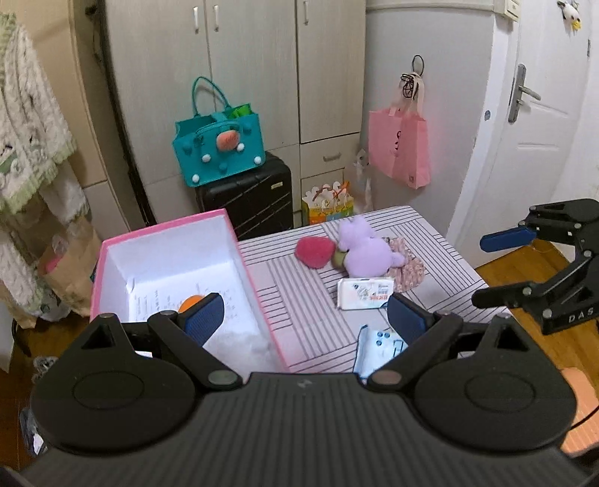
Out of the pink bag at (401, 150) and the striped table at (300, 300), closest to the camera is the striped table.
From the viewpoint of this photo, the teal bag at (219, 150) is 87.1 cm away.
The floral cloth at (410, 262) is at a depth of 43.0 cm.
